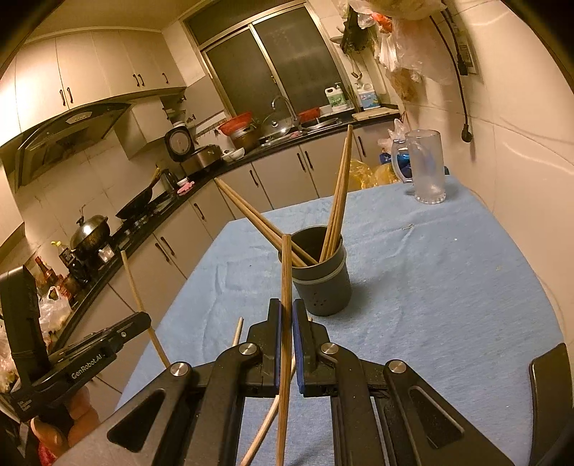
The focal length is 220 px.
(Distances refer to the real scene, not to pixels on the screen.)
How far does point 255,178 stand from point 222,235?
1017 millimetres

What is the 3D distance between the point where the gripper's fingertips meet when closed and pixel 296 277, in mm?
133

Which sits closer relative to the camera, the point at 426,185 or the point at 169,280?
the point at 426,185

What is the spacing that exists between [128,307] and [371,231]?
1.037 metres

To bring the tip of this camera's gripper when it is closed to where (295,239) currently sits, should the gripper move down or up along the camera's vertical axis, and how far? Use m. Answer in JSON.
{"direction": "up", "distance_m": 0.047}

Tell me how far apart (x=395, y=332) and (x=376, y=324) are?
0.029 metres

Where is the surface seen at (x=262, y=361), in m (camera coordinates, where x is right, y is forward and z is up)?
(-0.008, 0.076, -0.043)

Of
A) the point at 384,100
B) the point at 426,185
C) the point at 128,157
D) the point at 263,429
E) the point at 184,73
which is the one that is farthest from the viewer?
the point at 184,73

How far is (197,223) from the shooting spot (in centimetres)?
138.1

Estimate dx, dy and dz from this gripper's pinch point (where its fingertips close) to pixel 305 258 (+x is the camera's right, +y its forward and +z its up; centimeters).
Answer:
(2.7, 15.6, 2.2)

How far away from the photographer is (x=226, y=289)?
42.9 cm

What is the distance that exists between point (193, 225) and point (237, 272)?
1.031 m

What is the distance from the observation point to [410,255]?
0.314 m

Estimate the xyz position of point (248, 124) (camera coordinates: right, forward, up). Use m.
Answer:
(-0.295, 1.629, 1.034)

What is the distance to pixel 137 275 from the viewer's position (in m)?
0.908

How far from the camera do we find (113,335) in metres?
0.135

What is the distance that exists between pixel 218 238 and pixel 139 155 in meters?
1.540

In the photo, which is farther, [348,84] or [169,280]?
[348,84]

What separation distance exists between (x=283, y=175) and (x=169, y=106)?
1.402m

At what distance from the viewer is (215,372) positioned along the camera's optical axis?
2.49 inches

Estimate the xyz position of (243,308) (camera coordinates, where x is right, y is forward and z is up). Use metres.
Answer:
(-0.069, 0.368, -0.104)

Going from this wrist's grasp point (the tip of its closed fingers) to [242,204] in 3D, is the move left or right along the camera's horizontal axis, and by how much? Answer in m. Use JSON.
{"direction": "left", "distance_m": 0.052}

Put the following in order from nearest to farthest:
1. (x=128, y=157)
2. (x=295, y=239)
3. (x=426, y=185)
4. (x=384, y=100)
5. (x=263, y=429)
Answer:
(x=263, y=429)
(x=295, y=239)
(x=426, y=185)
(x=384, y=100)
(x=128, y=157)

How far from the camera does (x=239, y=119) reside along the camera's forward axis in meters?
1.581

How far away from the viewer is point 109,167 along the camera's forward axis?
1209mm

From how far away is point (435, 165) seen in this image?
13.67 inches
